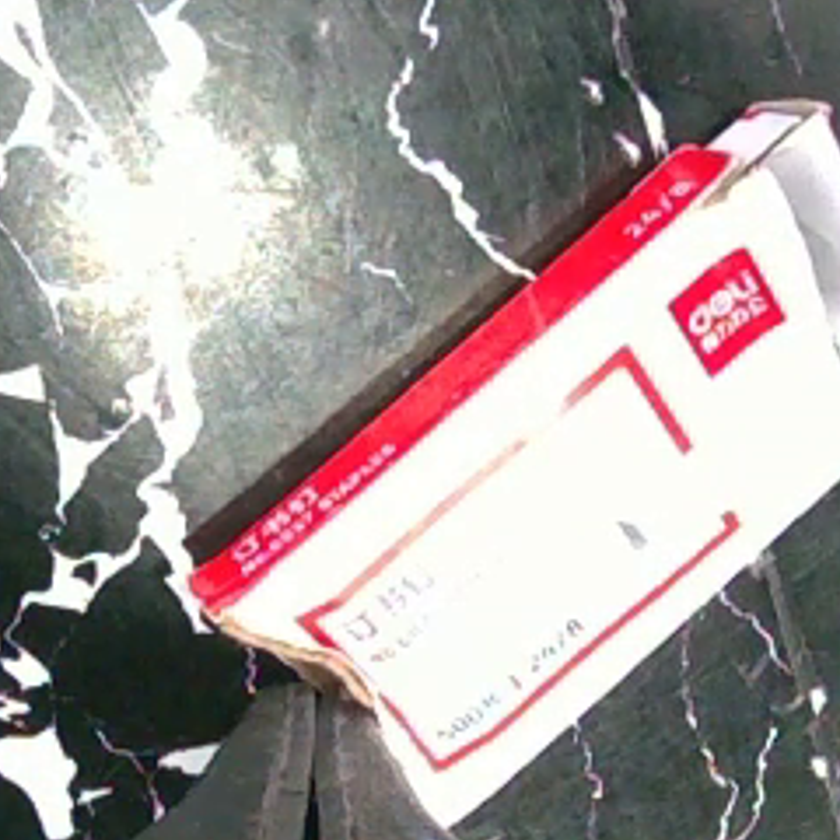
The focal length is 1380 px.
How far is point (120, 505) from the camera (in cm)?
13.5
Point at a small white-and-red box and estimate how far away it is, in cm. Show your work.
Position in the image: (579, 498)
Opposite edges: (483, 324), (716, 590)
Size in pixels = √((716 - 483)² + (590 - 324)²) = 354 px
Real size ≈ 3.8 cm
Distance from the camera = focal length × real size / size in pixels = 1380 × 3.8 / 354 = 14.8 cm
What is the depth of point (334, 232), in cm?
13.1
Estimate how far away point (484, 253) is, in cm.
13.8
